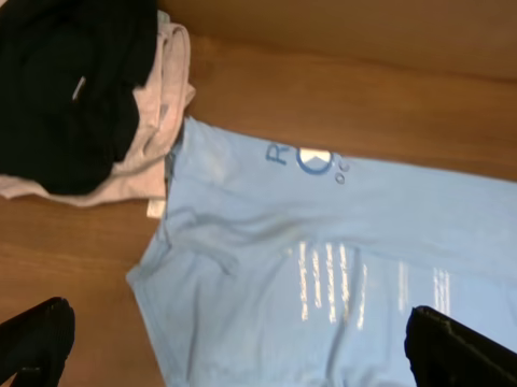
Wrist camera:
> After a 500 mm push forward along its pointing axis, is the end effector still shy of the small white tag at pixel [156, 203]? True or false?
False.
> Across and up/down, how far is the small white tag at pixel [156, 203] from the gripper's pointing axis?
123 mm to the left, 160 mm down.
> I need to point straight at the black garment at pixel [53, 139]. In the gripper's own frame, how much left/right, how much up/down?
211 mm to the left, 43 mm down.
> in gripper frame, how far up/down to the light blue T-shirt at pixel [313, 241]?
213 mm down.
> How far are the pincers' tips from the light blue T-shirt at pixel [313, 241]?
429 mm.
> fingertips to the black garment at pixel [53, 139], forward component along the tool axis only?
305 mm.
